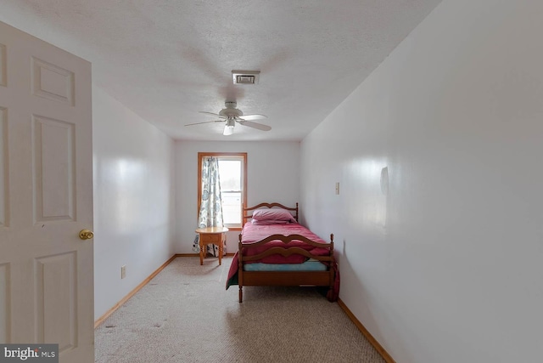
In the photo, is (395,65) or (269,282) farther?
(269,282)

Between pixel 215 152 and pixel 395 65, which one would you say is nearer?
pixel 395 65

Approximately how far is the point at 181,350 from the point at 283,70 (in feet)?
7.74

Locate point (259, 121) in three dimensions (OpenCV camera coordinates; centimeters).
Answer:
(-17, -85, 357)

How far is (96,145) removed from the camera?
7.67 feet

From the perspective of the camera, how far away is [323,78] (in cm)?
218

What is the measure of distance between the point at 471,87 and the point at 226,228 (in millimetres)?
4176

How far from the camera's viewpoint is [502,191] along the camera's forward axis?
983 millimetres

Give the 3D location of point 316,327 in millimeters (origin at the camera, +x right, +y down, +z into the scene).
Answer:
(408, 1338, 2307)

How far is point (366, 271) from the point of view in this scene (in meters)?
2.16

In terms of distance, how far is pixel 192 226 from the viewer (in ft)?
16.1

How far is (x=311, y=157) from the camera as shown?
409cm

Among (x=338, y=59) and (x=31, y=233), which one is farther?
(x=338, y=59)

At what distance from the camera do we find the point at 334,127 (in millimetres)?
3031

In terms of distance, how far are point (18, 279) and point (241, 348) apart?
151cm

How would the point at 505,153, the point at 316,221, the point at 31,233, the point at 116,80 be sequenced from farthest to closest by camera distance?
1. the point at 316,221
2. the point at 116,80
3. the point at 31,233
4. the point at 505,153

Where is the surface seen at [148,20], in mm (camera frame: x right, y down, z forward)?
(-695, -909, 1427)

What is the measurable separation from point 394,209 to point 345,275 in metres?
1.23

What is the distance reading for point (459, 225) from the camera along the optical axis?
1.19 metres

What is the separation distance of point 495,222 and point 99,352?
268cm

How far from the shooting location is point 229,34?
5.10 ft

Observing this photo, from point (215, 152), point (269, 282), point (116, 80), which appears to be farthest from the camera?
point (215, 152)

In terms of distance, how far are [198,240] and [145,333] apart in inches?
103
